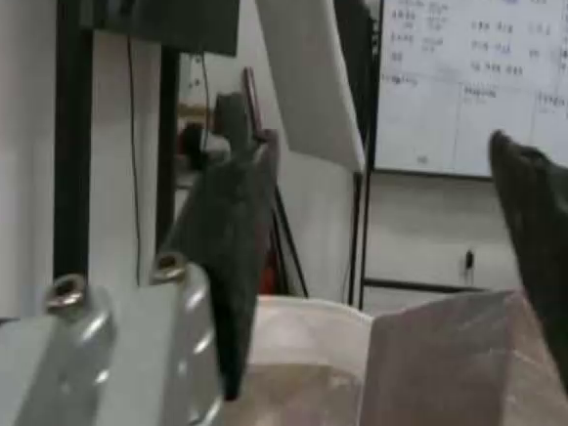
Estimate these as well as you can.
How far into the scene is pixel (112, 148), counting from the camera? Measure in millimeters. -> The camera is 1239 mm from pixel (112, 148).
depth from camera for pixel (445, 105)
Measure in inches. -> It's about 104.4 in away.
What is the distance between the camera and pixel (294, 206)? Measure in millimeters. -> I'd estimate 3015 mm.
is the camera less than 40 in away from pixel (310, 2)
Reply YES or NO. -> NO
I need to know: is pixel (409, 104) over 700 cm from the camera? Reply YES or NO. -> NO
